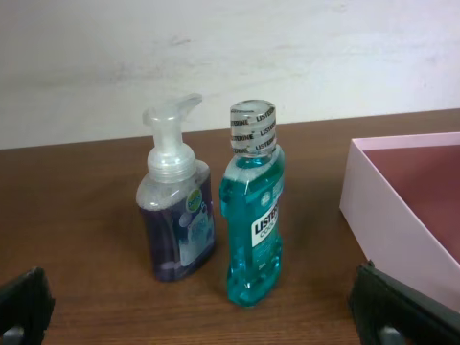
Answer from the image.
[request] Looking at this frame, should the TCP go left to align with the teal Listerine bottle seen at x=252, y=183?
[A] Yes
[B] No
[reply] [B]
